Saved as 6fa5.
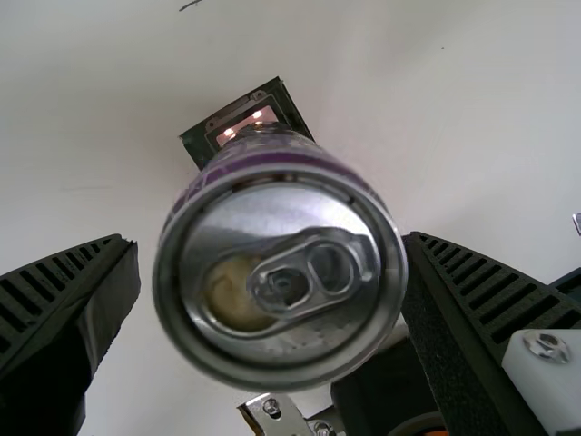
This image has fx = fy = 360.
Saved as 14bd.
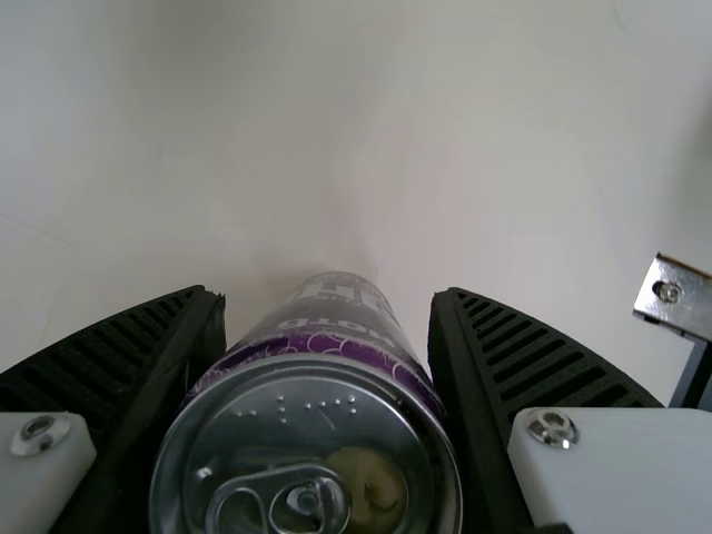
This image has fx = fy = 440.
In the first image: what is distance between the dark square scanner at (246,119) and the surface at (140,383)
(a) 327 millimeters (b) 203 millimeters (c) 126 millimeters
b
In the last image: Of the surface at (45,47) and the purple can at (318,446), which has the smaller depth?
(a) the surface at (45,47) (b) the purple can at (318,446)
b
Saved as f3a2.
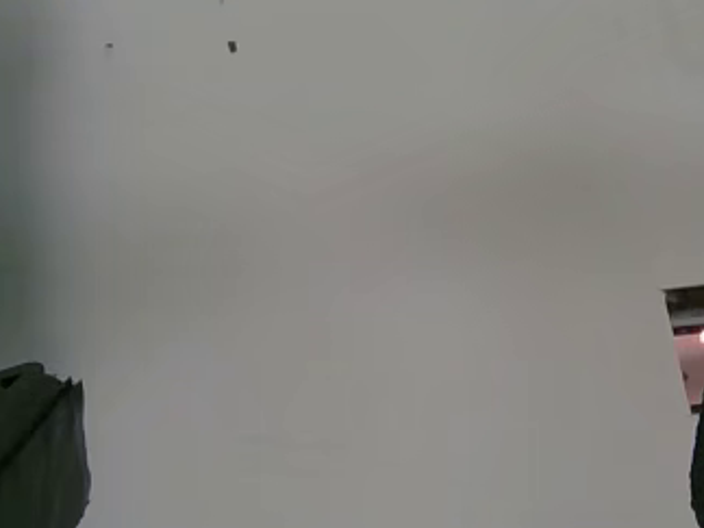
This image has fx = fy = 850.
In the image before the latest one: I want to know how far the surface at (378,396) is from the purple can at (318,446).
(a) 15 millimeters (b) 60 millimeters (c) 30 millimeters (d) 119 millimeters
a
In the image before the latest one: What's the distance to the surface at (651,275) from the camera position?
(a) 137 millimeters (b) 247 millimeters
b
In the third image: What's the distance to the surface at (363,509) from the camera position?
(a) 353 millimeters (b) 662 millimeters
a
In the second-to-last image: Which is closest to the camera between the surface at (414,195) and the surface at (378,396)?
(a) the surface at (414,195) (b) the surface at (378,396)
b
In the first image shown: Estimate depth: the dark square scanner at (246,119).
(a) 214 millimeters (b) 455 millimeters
a
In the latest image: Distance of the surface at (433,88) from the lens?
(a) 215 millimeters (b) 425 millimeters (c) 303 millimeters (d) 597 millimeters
b
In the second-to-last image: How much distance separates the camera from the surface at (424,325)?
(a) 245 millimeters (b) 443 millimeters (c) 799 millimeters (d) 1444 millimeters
a
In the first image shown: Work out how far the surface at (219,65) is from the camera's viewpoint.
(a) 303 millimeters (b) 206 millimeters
b
